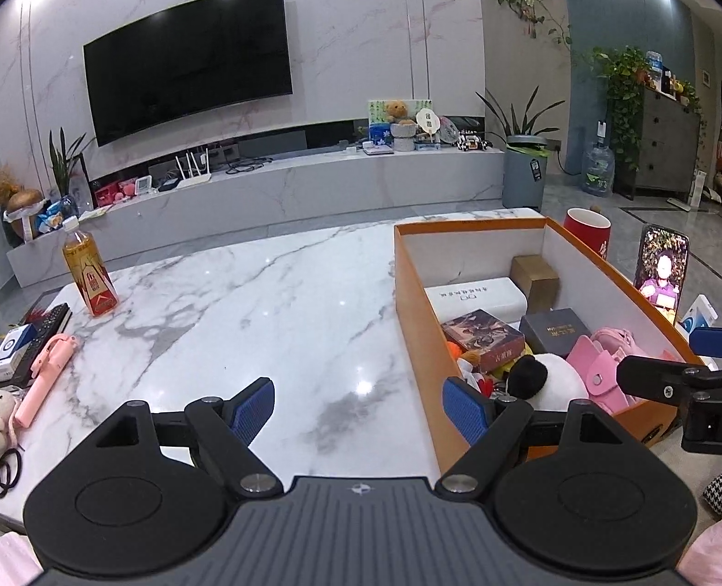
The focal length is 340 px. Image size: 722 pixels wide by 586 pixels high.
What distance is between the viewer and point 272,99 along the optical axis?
1.581 m

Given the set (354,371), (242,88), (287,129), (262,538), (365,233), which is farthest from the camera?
(287,129)

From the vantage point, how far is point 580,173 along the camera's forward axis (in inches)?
81.49

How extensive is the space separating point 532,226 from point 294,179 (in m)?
1.420

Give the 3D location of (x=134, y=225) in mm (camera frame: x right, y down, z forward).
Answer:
(-1216, -373, 1558)

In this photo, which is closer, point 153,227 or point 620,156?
point 153,227

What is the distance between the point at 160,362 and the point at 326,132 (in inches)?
66.81

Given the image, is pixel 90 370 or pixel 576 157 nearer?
pixel 90 370

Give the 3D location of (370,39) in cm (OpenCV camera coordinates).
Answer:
(5.2, -134.1, 147.7)

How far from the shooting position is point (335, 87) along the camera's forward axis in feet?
5.254

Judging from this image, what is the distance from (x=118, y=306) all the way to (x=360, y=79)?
1.653m

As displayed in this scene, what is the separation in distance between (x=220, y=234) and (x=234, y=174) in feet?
1.050

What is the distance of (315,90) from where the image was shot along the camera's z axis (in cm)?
159.6

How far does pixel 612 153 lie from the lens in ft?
5.909

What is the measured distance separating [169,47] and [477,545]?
2.020 m

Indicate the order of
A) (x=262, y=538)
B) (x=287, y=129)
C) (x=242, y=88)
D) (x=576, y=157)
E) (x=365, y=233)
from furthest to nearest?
1. (x=576, y=157)
2. (x=287, y=129)
3. (x=242, y=88)
4. (x=365, y=233)
5. (x=262, y=538)

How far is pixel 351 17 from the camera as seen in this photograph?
4.560ft

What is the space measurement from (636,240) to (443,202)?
3.728 feet

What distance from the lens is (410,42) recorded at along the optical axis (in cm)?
150.6

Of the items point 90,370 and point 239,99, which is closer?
point 90,370

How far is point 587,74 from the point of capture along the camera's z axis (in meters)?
1.651

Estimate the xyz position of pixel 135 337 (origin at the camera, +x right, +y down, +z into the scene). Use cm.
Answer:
(-31.9, 6.0, 41.5)

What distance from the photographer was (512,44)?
154.9 centimetres
